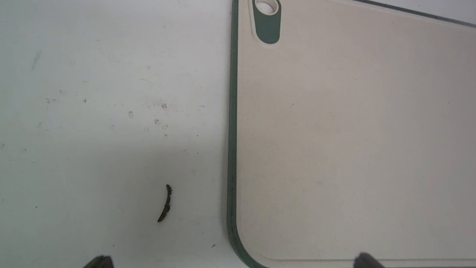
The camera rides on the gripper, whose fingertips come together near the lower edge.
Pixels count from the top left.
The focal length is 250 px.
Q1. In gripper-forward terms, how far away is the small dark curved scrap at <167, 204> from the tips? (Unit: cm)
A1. 7.9 centimetres ahead.

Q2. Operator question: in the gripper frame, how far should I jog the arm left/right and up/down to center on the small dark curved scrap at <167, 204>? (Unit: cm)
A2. Shift 5.0 centimetres left and 4.5 centimetres down.

